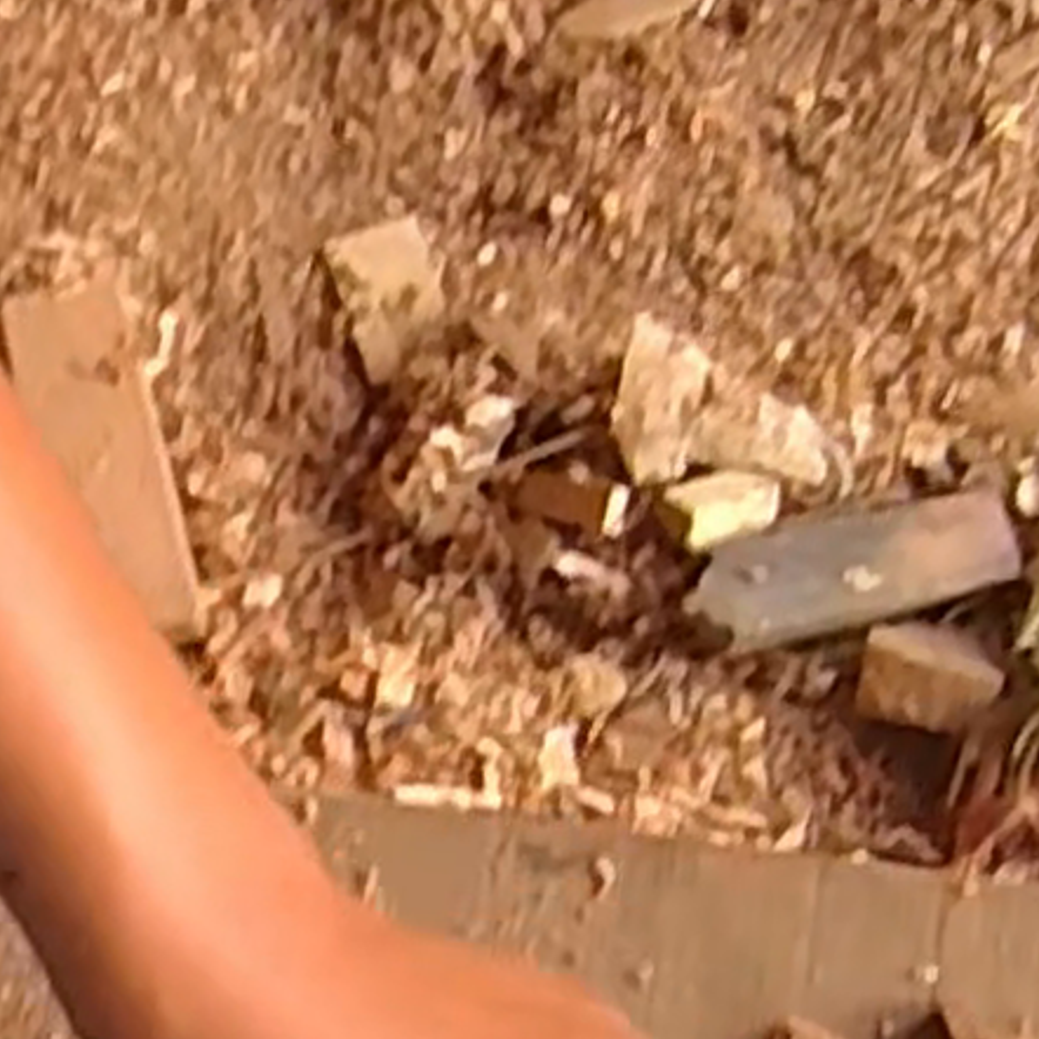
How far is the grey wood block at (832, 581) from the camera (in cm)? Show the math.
Edge pixels: (682, 606), (1014, 527)
Actual size ~ 9.2 cm
Size in pixels = sqrt((1014 - 682)**2 + (606 - 527)**2) = 341 px
Focal length ~ 1830 px
Distance from the camera = focal length * actual size / size in pixels = 1830 * 9.2 / 341 = 49.4 cm
